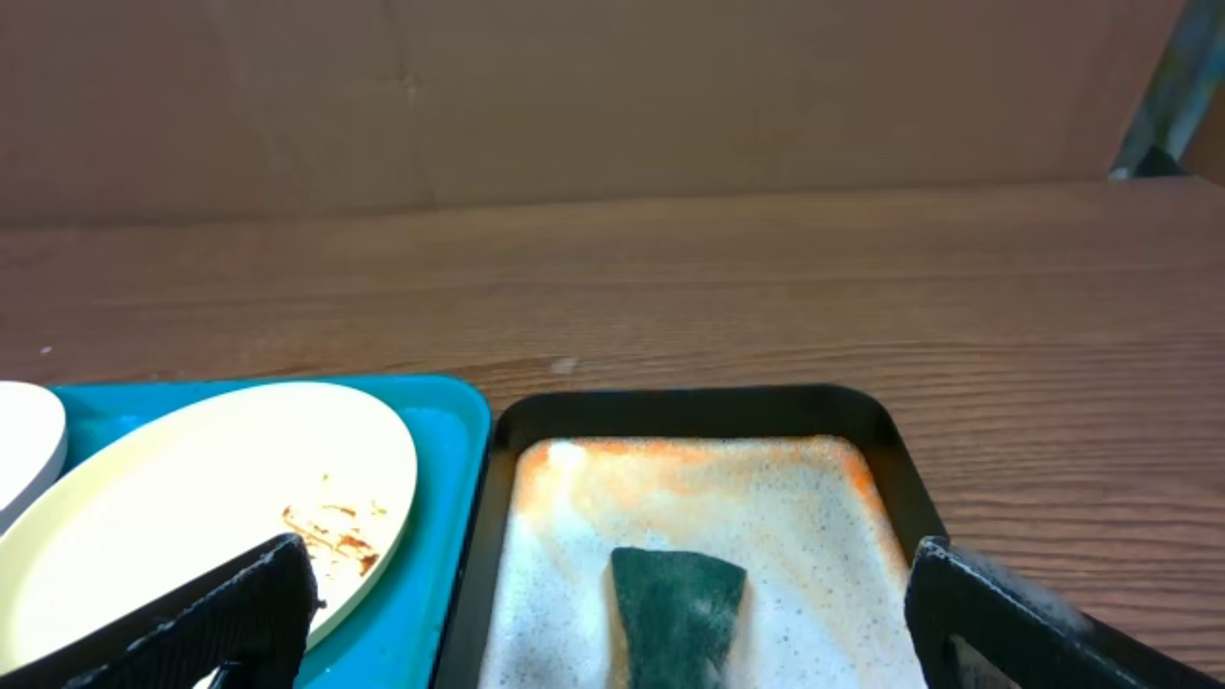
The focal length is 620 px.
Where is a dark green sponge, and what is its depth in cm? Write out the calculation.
Position in the image: (678, 586)
Edges: (621, 618), (735, 618)
Size in pixels = 735 - 621 = 114 px
Actual size ≈ 4.2 cm
Depth = focal length * actual size / size in pixels = 620 * 4.2 / 114 = 22.8 cm
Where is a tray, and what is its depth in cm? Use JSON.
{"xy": [376, 653], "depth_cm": 24.9}
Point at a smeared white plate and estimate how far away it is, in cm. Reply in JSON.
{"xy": [278, 458], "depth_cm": 34.3}
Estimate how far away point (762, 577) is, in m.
0.26
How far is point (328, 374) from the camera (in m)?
0.41
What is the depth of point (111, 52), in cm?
54.5
